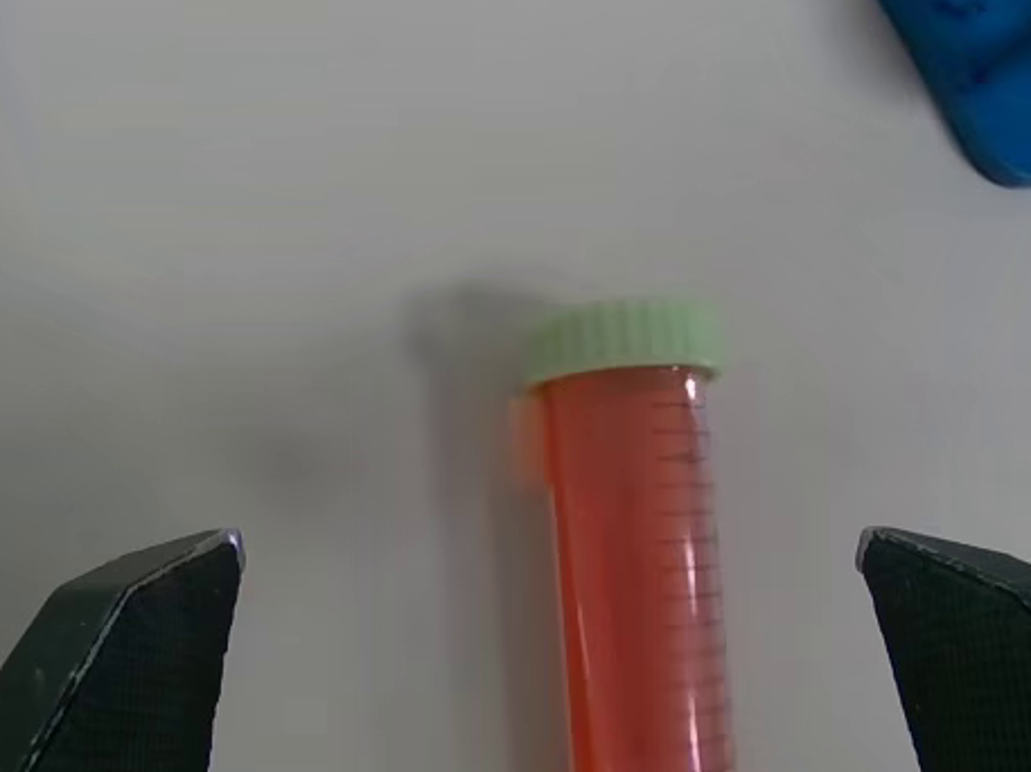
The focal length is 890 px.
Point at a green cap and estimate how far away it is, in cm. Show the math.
Location: (644, 332)
Endpoints: (528, 346), (717, 331)
Span in the image = √((717 - 528)² + (346 - 331)²) = 190 px
True span ≈ 3.4 cm
Depth = focal length · true span / span in the image = 890 · 3.4 / 190 = 15.9 cm
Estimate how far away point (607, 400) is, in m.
0.151
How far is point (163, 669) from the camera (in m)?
0.078
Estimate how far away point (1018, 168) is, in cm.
20.9
